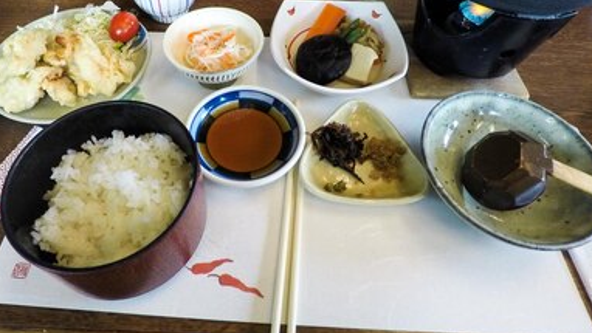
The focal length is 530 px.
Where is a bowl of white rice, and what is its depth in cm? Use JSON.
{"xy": [107, 199], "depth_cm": 31.0}
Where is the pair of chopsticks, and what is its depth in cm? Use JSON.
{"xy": [285, 296], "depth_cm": 30.2}
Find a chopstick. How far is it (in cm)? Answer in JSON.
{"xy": [290, 313], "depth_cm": 29.0}
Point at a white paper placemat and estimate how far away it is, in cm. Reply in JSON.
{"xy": [337, 251], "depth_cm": 32.3}
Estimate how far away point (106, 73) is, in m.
0.396
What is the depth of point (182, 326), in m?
0.290
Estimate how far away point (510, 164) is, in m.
0.330
